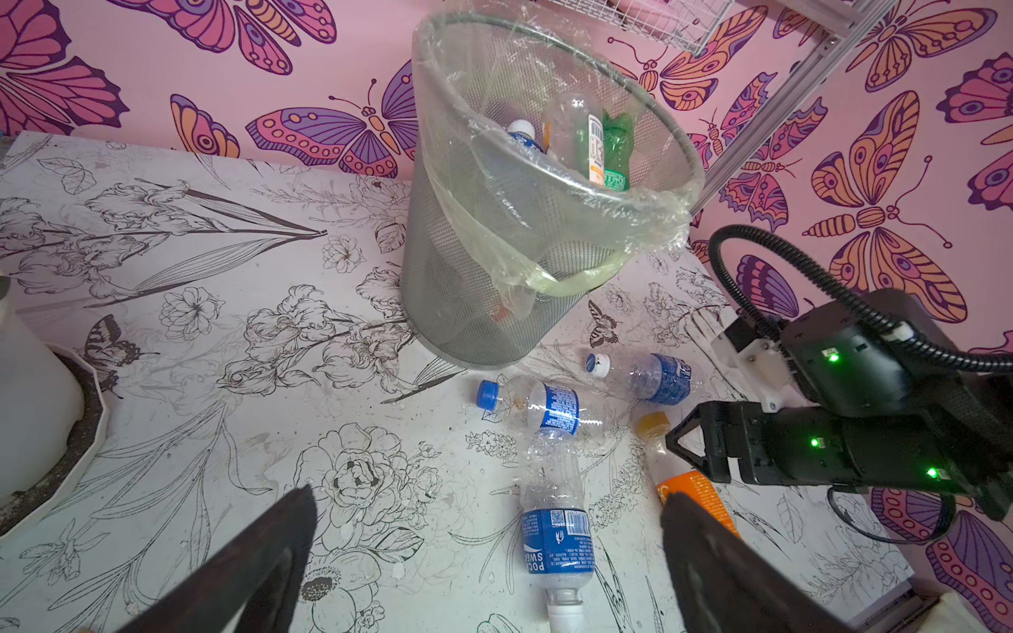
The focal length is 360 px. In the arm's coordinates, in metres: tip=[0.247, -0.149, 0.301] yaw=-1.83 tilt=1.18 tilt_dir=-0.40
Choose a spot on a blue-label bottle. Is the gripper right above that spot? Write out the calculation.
Blue-label bottle: at (555, 526)
Spot straight below the gripper: (378, 589)
Error right in the picture: about 0.148 m
Error up in the picture: about 0.044 m
Picture right, in the arm's axes = (cos(yaw), sin(yaw)) = (cos(-1.83), sin(-1.83)) = (-0.256, -0.967)
Picture up, in the arm's axes = (-sin(yaw), cos(yaw)) = (0.967, -0.256)
Move = error right * picture right + error up * picture up = 0.148 * (-0.256, -0.967) + 0.044 * (0.967, -0.256) = (0.005, -0.154) m
Target = tip + move = (0.247, -0.149) + (0.005, -0.154) = (0.252, -0.303) m
Distance to move = sqrt(0.005^2 + (-0.154)^2) = 0.154 m
Lined up (within 0.02 m)? 0.154 >= 0.02, so no
